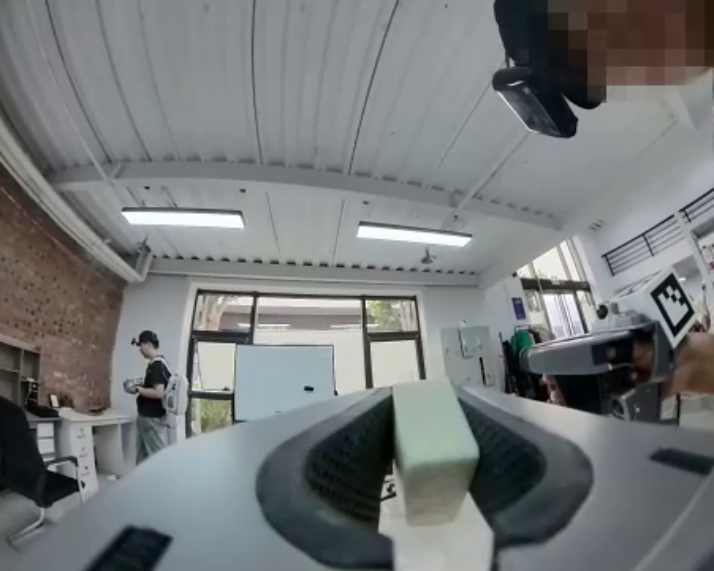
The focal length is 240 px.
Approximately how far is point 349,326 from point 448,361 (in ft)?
5.241

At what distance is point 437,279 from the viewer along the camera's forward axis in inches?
135.26

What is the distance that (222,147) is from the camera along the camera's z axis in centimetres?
150.5

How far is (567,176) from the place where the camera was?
1426mm

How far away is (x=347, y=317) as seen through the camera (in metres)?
3.810

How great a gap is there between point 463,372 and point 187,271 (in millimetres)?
4131

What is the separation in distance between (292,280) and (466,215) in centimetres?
248.6

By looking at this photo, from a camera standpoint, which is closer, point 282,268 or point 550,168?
point 550,168

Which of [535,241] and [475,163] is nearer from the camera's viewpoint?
[475,163]

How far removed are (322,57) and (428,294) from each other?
316.4 centimetres

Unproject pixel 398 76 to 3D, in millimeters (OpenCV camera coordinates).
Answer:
(167, -1126, 1013)

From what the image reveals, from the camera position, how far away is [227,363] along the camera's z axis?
3362 mm

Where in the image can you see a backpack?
(178,393)

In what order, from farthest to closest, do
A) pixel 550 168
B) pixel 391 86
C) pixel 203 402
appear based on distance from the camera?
pixel 203 402 > pixel 550 168 > pixel 391 86

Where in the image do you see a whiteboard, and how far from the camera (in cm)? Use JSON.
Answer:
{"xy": [284, 380], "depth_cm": 287.1}

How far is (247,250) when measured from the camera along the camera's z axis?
2.954 metres

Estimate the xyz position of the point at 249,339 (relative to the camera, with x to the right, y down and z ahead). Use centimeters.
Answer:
(-159.6, 78.9, 348.4)

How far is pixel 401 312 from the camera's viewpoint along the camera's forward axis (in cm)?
385.0

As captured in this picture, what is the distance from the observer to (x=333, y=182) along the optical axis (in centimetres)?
182.1
